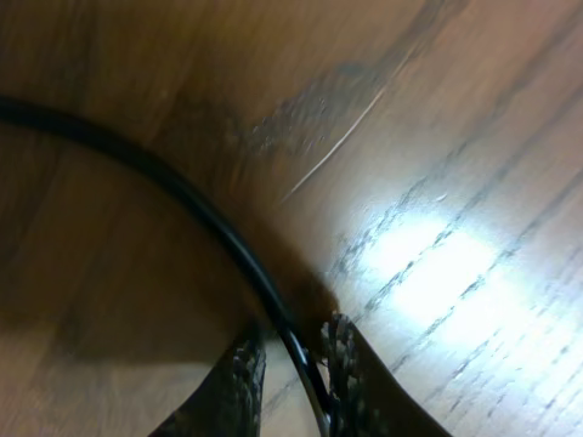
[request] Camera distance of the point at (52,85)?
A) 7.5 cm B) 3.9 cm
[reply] A) 7.5 cm
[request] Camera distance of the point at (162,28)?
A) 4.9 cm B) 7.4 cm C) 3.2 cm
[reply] B) 7.4 cm
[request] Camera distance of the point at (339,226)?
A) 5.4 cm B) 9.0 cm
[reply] B) 9.0 cm
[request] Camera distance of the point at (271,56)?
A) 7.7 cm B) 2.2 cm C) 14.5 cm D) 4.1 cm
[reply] A) 7.7 cm
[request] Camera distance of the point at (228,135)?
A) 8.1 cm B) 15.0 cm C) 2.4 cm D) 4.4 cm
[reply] A) 8.1 cm
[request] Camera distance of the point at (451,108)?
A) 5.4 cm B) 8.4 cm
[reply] B) 8.4 cm
